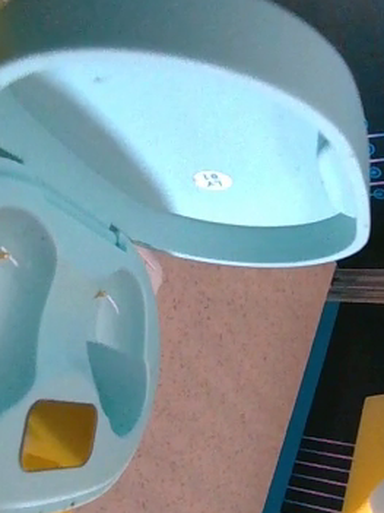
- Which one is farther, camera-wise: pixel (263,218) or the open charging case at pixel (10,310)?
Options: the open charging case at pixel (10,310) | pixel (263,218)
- pixel (263,218)
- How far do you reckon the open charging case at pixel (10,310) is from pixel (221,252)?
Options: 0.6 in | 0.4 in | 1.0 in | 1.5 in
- 1.5 in
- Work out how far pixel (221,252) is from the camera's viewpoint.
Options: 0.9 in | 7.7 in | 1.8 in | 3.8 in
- 3.8 in
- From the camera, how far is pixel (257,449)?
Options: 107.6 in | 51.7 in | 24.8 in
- 24.8 in
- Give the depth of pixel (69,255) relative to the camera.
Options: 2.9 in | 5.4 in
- 2.9 in
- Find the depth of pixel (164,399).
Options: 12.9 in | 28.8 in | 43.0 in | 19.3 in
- 19.3 in
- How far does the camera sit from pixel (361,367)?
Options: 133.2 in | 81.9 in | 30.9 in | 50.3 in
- 30.9 in
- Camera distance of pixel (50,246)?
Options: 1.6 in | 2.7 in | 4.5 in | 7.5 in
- 2.7 in
